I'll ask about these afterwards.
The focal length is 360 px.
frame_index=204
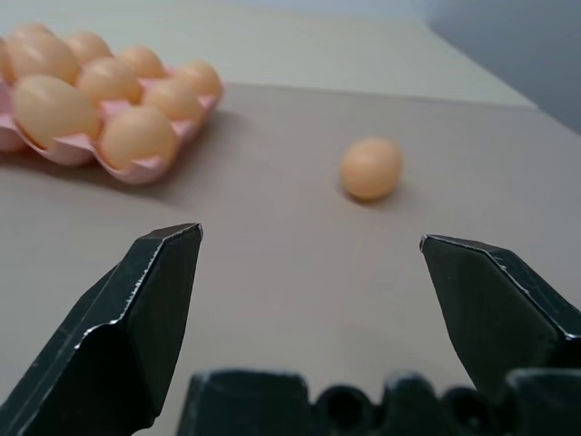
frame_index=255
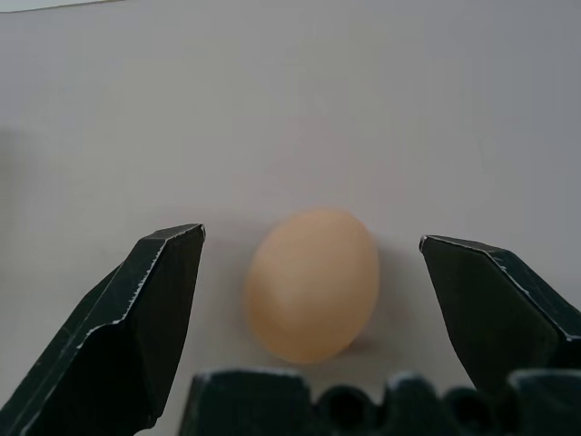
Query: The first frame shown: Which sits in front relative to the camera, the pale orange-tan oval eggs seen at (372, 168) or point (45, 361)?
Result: That would be point (45, 361).
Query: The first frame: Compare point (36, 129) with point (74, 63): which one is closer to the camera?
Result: Point (36, 129) is closer.
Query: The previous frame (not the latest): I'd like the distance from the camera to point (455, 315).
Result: 8.5 cm, roughly.
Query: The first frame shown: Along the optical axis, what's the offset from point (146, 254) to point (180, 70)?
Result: by 21.7 cm
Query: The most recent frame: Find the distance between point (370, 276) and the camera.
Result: 10.8 cm from the camera.
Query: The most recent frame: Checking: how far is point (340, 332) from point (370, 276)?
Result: The distance is about 1.9 cm.
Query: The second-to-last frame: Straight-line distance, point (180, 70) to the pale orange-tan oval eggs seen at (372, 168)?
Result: Approximately 17.4 cm.
